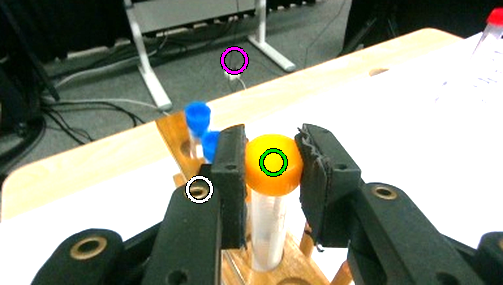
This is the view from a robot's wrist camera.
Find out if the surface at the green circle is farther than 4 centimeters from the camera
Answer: Yes
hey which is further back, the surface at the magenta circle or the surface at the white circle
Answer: surface at the magenta circle
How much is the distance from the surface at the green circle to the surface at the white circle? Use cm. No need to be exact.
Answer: 3
